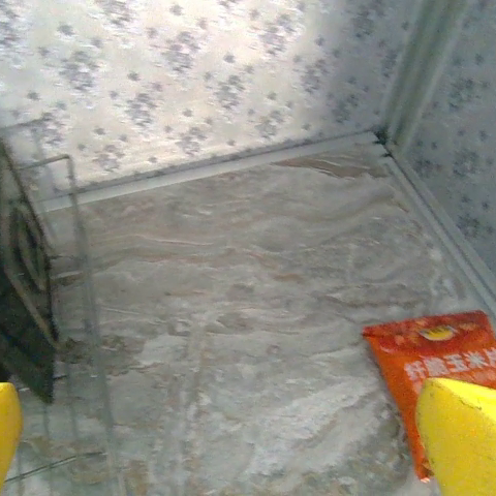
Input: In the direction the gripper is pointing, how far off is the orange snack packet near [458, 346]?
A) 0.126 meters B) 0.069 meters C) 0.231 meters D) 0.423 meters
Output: C) 0.231 meters
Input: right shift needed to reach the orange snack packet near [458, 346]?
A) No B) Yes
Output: B) Yes
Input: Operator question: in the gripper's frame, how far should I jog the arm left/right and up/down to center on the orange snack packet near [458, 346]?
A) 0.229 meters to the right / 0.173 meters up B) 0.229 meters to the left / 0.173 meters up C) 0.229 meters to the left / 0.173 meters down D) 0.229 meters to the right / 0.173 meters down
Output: D) 0.229 meters to the right / 0.173 meters down
